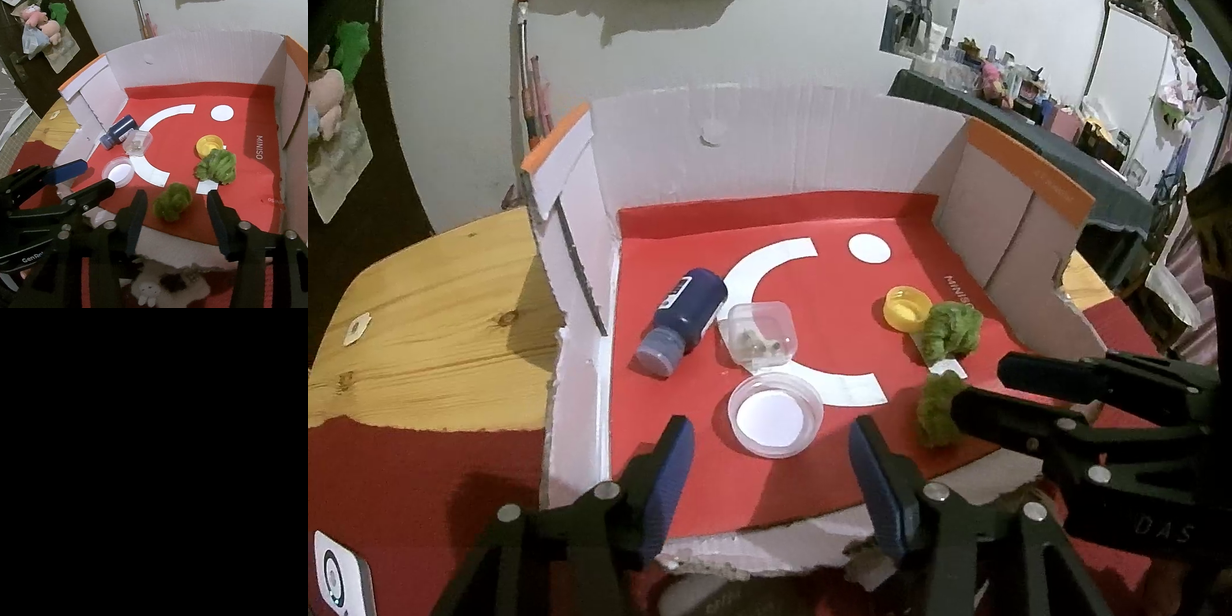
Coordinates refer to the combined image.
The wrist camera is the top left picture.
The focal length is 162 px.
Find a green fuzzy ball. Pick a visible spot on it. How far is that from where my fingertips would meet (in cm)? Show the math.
Where the fingertips would meet: at (177, 197), depth ≈ 12.9 cm
Green fuzzy ball: at (173, 205), depth ≈ 12.8 cm
Forward = object depth - fingertip depth = 12.8 - 12.9 = -0.1 cm
Right of the fingertips ≈ -0.3 cm
Down from the fingertips ≈ 0.7 cm
Total distance = √(forward² + right² + down²) = √((-0.1)² + (-0.3)² + 0.7²) = 0.8 cm
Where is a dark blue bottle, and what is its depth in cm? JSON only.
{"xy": [120, 132], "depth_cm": 21.5}
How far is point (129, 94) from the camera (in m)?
0.280
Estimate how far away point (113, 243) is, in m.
0.064
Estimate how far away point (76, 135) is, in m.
0.204
